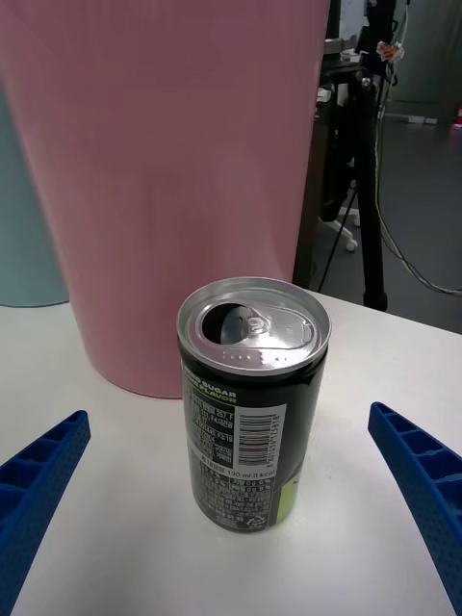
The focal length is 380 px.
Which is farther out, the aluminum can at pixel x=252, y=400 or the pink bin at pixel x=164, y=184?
The pink bin is further.
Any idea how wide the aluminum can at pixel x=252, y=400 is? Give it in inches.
1.9in or so.
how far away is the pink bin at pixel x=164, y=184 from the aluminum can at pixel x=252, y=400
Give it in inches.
3.6in or so.
